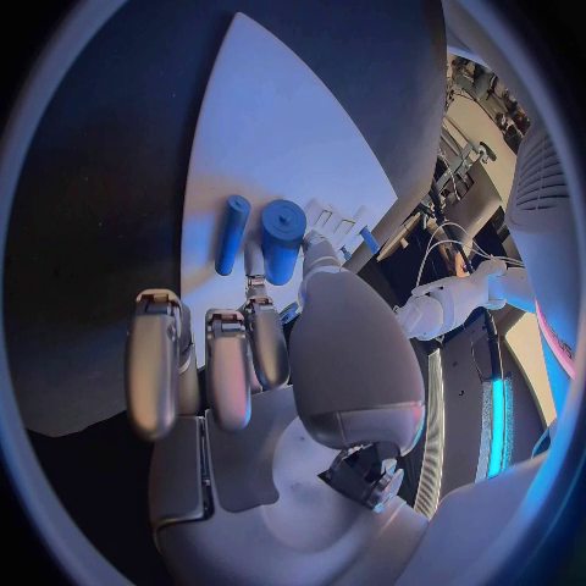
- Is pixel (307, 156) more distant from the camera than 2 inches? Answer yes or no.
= Yes.
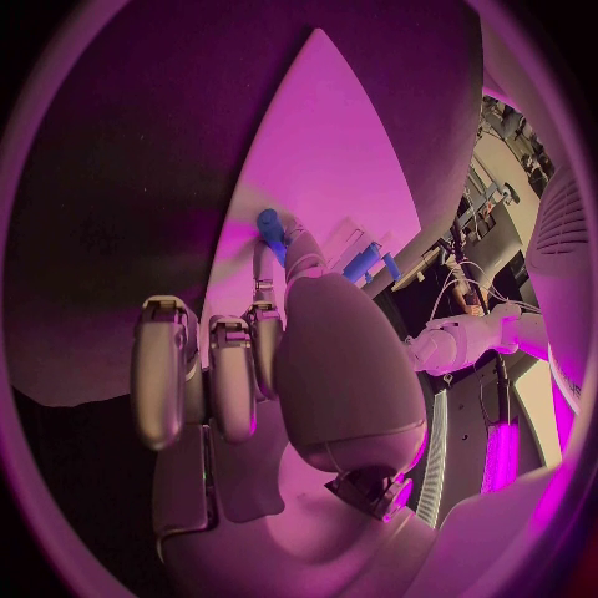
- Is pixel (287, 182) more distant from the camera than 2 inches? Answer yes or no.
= Yes.
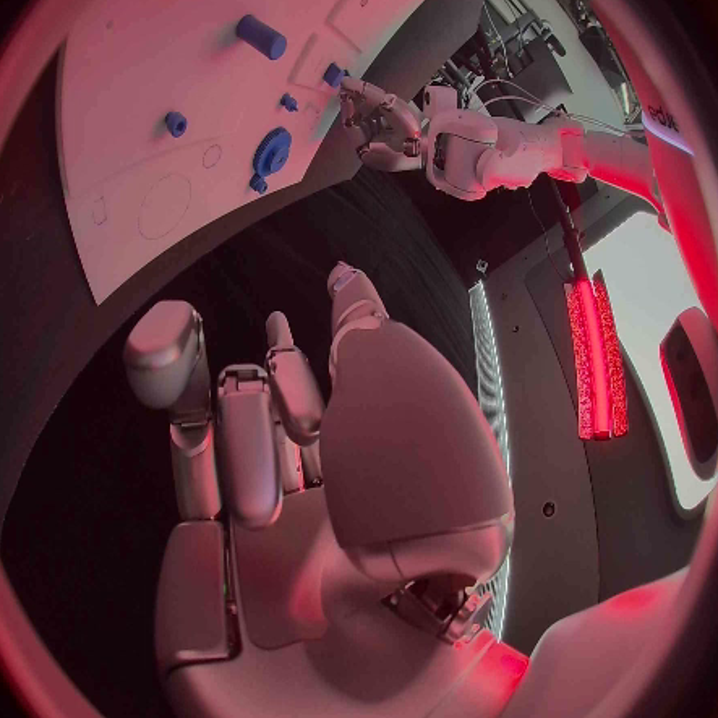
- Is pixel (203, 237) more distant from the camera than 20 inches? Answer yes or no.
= No.
